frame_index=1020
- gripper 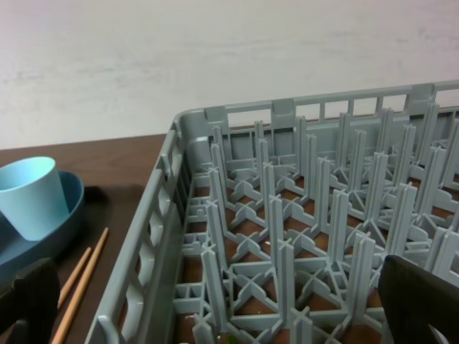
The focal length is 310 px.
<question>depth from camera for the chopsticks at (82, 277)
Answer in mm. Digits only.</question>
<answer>321</answer>
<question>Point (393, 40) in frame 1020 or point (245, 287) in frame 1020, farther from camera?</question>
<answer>point (393, 40) in frame 1020</answer>
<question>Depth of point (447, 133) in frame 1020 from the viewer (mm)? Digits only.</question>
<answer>426</answer>
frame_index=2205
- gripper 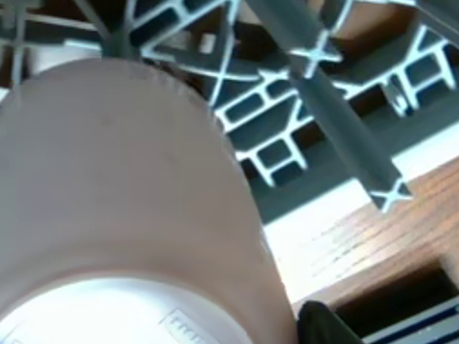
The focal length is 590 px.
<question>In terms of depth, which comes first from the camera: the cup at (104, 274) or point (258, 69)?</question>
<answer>cup at (104, 274)</answer>
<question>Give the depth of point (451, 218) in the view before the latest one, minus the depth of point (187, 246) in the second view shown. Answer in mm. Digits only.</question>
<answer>256</answer>
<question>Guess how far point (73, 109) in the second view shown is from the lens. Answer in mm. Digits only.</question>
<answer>92</answer>
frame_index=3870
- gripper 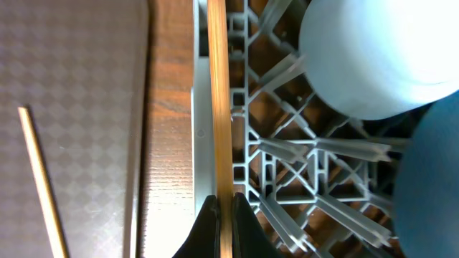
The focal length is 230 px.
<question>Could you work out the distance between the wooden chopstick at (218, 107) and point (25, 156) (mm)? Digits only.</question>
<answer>212</answer>
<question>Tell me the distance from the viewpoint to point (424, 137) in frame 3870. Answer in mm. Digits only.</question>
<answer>157</answer>
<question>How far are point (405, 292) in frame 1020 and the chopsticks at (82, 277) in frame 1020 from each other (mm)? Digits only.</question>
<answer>323</answer>
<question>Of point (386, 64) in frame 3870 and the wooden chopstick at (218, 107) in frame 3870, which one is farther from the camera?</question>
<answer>point (386, 64) in frame 3870</answer>
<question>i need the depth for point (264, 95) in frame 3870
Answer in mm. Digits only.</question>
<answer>222</answer>
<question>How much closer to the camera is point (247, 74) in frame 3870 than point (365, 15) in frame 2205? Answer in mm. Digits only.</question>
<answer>35</answer>
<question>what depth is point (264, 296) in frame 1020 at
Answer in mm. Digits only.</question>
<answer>268</answer>
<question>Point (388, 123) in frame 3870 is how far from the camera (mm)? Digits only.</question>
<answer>216</answer>
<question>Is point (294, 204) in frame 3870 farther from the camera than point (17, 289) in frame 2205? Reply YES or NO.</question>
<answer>YES</answer>
